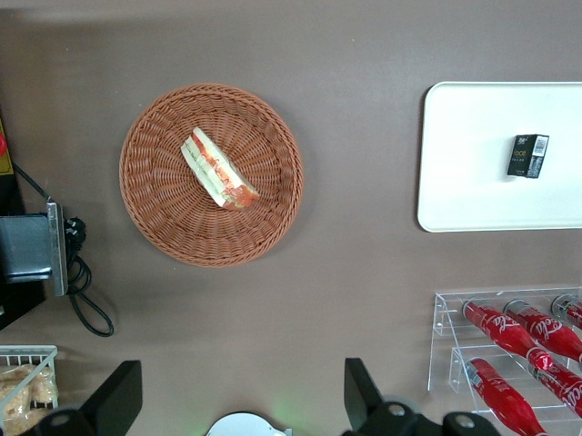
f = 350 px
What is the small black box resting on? The white rectangular tray
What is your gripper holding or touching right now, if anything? It isn't holding anything.
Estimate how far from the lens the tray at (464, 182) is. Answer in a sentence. From where the picture was taken, the tray at (464, 182) is about 645 mm away.
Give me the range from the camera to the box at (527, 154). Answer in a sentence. The estimated depth of the box at (527, 154) from the camera is 599 mm.
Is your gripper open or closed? The gripper is open, with its two fingers spread well apart.
